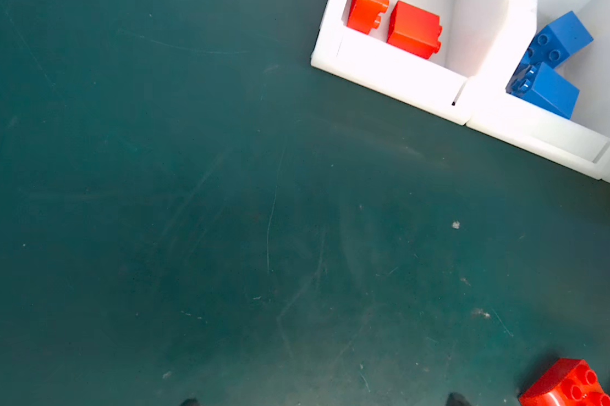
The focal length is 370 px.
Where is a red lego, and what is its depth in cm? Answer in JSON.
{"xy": [565, 403], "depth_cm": 23.1}
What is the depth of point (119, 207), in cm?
21.7
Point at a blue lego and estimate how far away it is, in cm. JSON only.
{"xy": [565, 37], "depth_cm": 30.8}
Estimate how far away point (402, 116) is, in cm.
28.4
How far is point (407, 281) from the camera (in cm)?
24.6
